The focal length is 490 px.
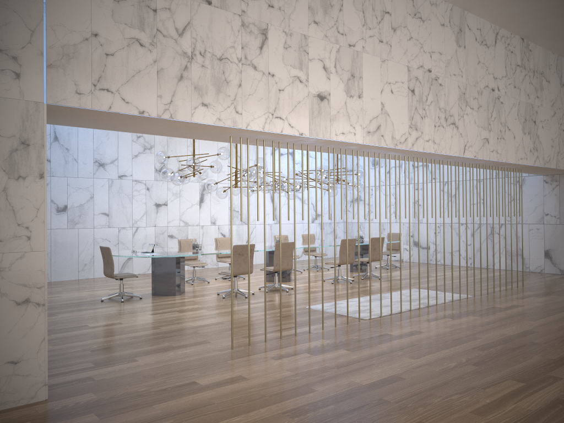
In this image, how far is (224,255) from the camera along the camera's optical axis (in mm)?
12040

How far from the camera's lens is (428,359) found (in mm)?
5155

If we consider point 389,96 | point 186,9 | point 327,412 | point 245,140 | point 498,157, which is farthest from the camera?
point 498,157

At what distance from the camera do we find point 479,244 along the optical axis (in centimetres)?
1383

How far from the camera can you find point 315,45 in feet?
20.0

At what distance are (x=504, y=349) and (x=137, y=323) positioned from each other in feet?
15.8

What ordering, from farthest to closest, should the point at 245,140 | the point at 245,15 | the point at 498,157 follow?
the point at 498,157 → the point at 245,140 → the point at 245,15

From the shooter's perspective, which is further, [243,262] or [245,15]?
[243,262]

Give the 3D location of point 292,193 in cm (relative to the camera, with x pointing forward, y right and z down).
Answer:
(1077, 24, -41)

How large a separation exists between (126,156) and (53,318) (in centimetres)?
618

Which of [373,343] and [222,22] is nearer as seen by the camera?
[222,22]

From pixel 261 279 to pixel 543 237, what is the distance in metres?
7.27

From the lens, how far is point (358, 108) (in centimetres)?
660

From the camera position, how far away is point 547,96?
10370mm

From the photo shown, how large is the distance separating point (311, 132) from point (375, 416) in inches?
137

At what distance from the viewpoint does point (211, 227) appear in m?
14.4

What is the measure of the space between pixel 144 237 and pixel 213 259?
7.38 feet

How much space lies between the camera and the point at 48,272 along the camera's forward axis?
11.5 m

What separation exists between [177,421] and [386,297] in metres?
5.87

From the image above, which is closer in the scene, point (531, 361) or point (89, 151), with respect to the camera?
point (531, 361)

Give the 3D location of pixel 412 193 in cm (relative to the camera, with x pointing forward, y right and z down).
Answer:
(1559, 416, -57)

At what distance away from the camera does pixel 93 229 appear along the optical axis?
12.2m

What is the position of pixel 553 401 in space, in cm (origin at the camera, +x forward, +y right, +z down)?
(398, 221, 155)
